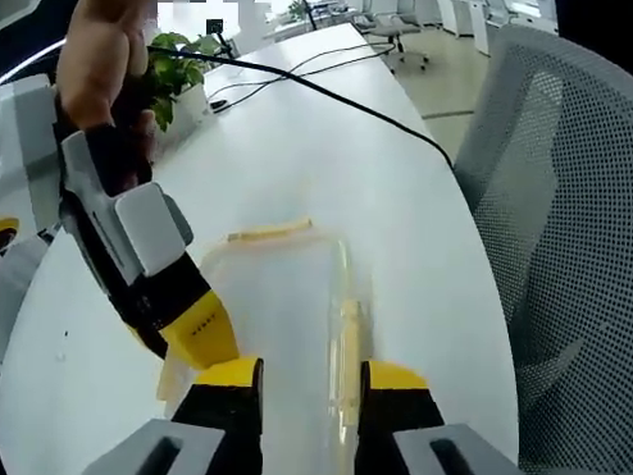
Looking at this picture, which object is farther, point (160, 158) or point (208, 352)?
point (160, 158)

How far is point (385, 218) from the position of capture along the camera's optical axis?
251 millimetres

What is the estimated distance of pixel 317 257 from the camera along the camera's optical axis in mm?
247

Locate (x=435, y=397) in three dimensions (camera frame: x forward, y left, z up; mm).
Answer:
(143, -78, -105)

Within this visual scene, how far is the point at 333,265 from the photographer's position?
0.235 meters

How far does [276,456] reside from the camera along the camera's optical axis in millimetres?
143

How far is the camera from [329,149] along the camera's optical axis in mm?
356

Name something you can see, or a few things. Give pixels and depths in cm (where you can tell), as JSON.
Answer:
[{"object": "grey mesh chair", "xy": [596, 254]}, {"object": "white desk", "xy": [288, 164], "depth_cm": 36.0}, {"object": "green potted plant", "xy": [177, 78], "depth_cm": 52.8}, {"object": "yellow latch", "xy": [268, 231]}, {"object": "clear plastic food container", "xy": [288, 369]}, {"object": "black cable", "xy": [327, 94]}]

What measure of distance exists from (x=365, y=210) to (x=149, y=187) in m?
0.213

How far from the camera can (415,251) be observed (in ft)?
0.718

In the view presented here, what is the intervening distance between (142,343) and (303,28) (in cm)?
328.3

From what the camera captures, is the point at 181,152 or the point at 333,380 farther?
the point at 181,152

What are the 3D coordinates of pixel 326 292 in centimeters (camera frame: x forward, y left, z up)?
(22.1, -0.8, -4.5)

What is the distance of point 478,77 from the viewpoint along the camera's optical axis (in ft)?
6.804

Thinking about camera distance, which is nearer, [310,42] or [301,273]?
[301,273]

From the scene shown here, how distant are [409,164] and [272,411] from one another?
280 millimetres

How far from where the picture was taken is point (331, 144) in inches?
14.34

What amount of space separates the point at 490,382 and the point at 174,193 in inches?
19.61
